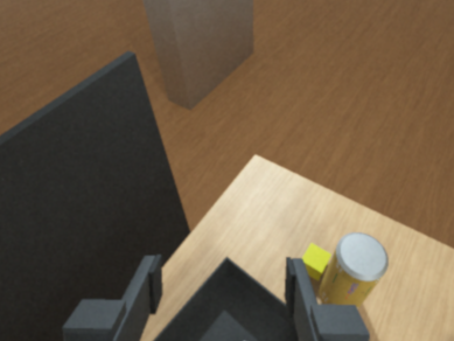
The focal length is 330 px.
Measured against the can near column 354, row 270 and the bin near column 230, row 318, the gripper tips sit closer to the can.
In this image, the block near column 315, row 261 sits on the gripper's right.
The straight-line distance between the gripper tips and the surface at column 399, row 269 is 402 millimetres.
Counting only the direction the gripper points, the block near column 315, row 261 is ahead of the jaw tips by 265 millimetres.
